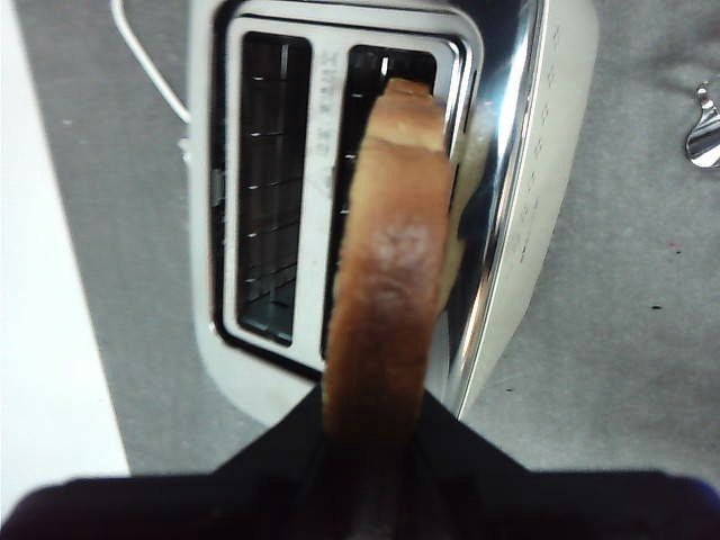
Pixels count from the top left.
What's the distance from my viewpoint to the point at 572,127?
27.3 centimeters

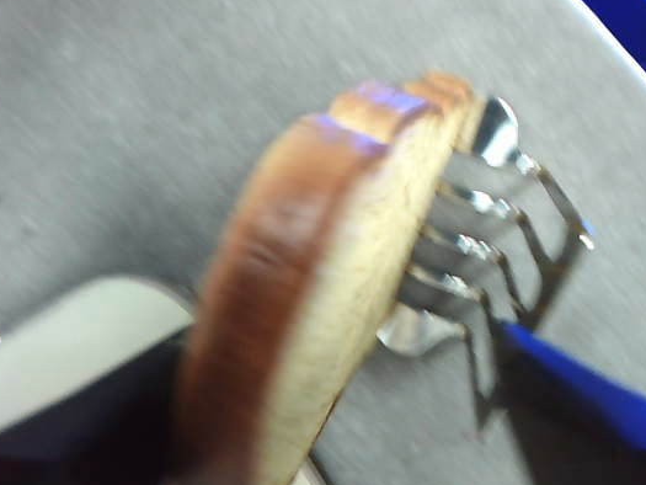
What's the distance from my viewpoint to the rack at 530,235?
21.7 centimeters

